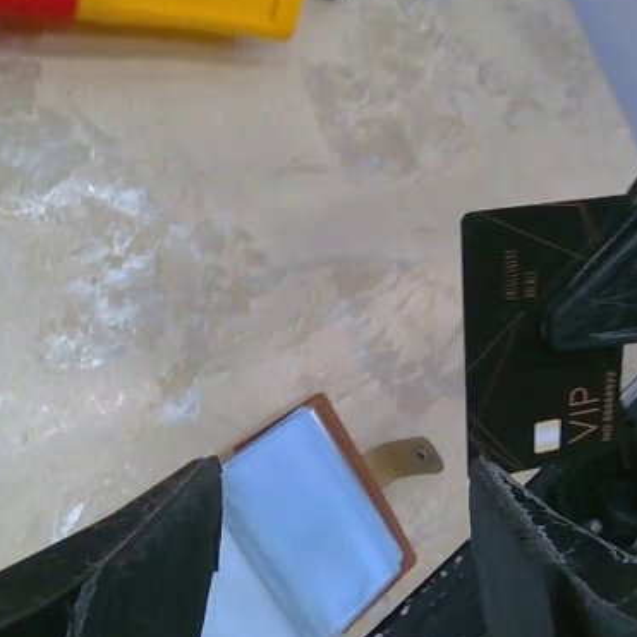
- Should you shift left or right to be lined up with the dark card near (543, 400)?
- right
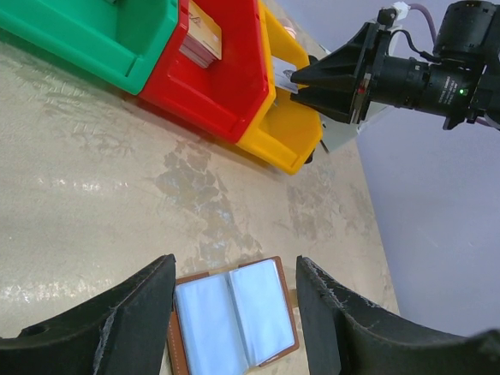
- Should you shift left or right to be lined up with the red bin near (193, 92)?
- left
